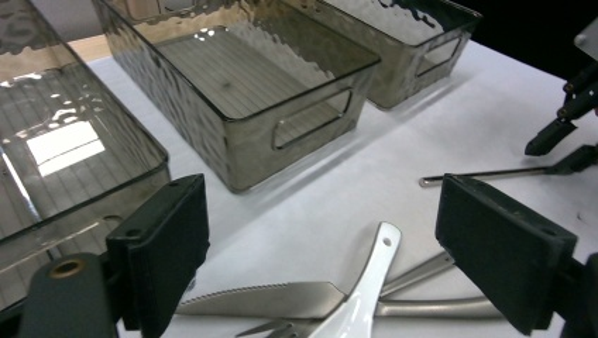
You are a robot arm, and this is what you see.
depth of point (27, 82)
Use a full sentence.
The estimated depth of point (27, 82) from the camera is 299 millimeters.

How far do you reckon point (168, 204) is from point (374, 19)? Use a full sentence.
The distance of point (168, 204) from point (374, 19) is about 472 millimeters.

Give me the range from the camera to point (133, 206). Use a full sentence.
The depth at point (133, 206) is 157 millimeters.

